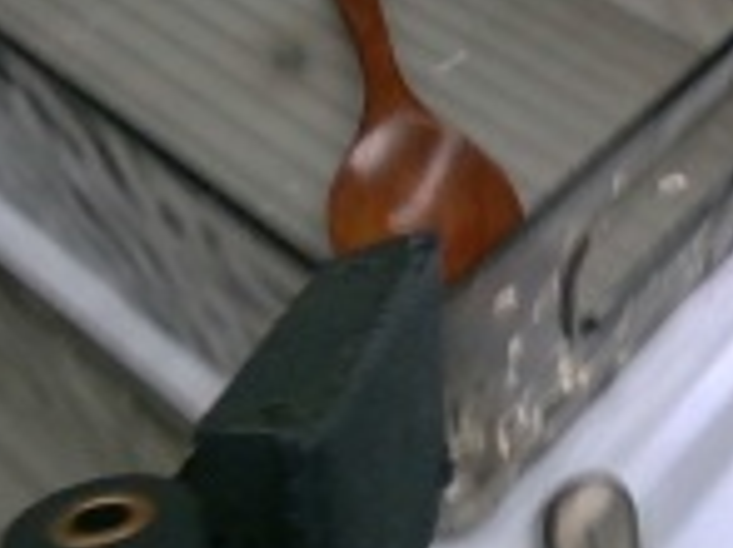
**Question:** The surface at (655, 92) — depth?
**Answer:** around 10.8in

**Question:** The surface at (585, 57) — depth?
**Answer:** around 11.3in

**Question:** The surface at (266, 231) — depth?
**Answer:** around 6.5in

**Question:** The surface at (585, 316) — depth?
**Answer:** around 7.7in

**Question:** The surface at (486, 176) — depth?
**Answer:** around 9.8in

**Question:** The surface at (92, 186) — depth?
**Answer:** around 8.4in

